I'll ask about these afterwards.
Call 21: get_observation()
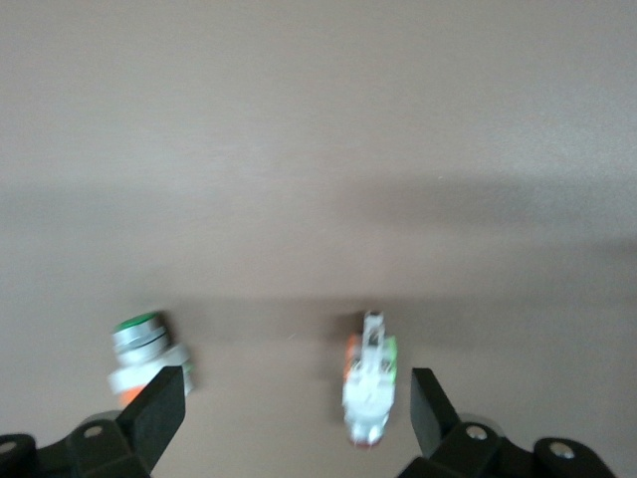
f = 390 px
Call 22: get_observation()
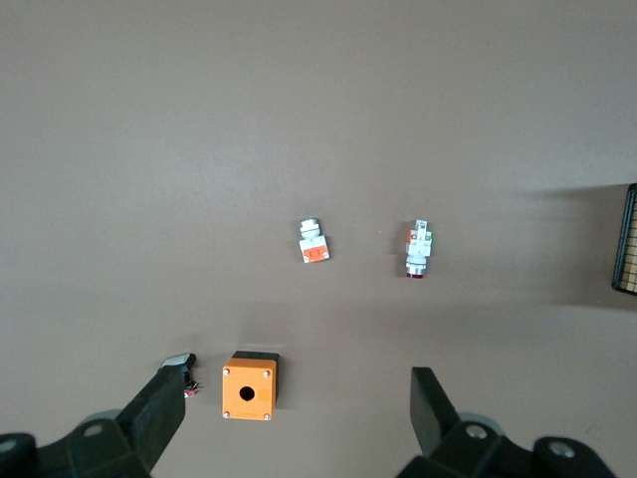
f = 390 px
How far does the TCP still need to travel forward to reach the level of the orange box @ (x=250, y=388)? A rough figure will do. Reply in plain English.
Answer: About 380mm along the axis.
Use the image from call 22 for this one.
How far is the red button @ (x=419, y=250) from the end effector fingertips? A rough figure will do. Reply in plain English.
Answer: The red button @ (x=419, y=250) is 412mm away.
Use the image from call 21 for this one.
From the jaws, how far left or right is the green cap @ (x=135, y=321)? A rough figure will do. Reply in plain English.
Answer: About 117mm left.
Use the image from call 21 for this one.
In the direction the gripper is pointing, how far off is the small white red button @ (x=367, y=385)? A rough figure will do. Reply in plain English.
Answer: 71mm ahead.
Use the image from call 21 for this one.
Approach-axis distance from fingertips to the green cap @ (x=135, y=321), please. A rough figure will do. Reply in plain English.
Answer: Looks like 99mm.
